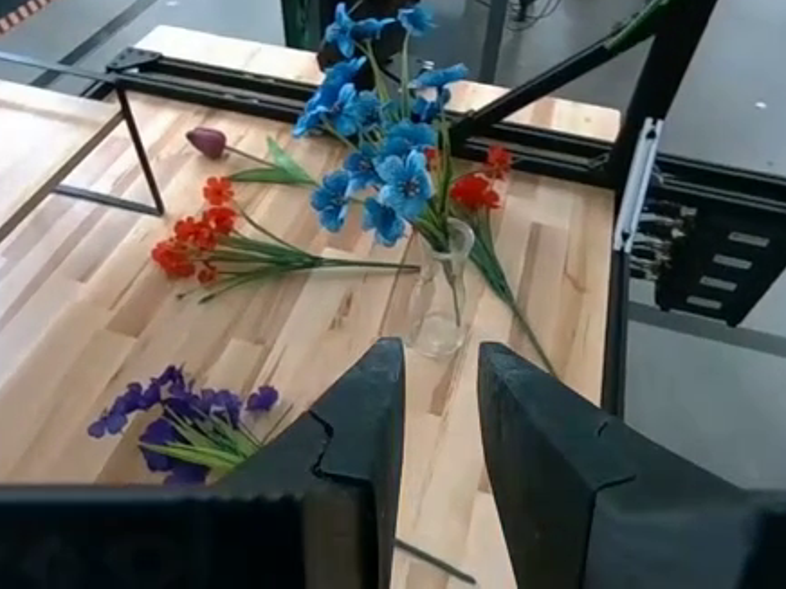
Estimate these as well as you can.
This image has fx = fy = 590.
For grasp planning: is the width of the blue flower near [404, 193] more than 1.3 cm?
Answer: yes
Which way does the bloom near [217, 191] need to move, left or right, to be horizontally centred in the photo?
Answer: right
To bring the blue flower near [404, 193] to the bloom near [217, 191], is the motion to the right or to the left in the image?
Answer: left
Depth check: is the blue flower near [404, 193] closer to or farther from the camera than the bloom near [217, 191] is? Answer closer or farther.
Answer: closer
